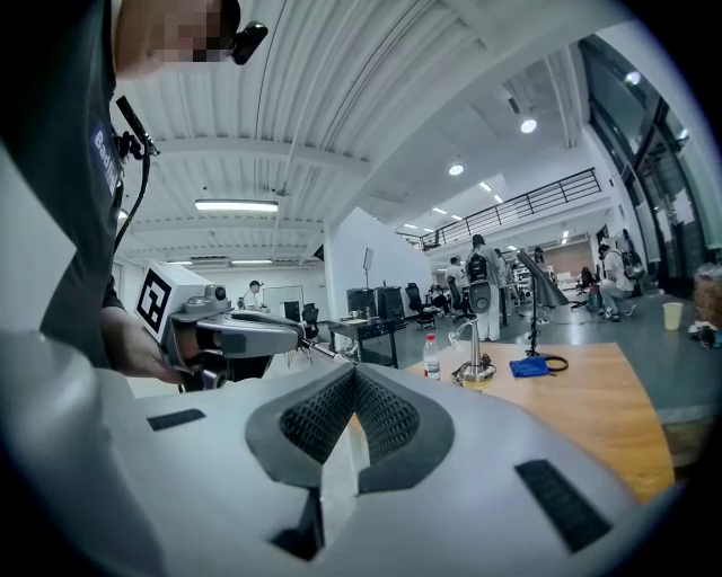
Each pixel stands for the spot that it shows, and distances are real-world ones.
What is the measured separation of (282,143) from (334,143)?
1.990ft

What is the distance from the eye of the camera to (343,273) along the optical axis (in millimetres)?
3680

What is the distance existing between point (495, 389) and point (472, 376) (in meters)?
0.121

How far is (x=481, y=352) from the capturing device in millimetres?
825

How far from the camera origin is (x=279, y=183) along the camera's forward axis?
2.222 m

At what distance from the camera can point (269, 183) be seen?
7.116 feet

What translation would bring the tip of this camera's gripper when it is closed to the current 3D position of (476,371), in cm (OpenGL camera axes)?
(50.2, -32.1, -49.7)

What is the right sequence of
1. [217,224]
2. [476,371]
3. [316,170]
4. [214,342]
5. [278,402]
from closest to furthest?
1. [278,402]
2. [214,342]
3. [476,371]
4. [316,170]
5. [217,224]

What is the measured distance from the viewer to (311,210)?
322.1cm

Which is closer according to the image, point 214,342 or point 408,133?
point 214,342

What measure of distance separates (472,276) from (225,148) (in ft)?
11.006

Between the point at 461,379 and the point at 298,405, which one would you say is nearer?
the point at 298,405

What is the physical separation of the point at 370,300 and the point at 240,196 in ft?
10.495

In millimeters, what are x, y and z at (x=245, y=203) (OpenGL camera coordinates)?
(-1655, 1160, -2029)

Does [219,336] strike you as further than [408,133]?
No

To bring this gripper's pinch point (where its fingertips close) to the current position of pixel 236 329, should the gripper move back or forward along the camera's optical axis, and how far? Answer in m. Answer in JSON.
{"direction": "forward", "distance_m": 0.032}

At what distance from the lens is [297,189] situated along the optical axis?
2.477 m

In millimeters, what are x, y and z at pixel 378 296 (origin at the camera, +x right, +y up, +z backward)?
(392, -285, -3840)

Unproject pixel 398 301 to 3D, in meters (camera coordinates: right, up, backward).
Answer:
(0.869, -0.395, -3.874)

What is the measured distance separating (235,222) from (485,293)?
15.232 feet

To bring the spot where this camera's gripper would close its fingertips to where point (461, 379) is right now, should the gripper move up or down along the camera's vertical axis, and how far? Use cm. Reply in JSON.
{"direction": "down", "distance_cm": 35.2}

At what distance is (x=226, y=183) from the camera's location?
189.2 centimetres

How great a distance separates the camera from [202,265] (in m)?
3.910

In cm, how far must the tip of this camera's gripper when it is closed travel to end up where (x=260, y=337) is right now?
10.0

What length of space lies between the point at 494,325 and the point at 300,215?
13.160 feet

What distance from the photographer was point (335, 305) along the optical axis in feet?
11.548

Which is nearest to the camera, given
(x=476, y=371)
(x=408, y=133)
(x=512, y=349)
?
(x=476, y=371)
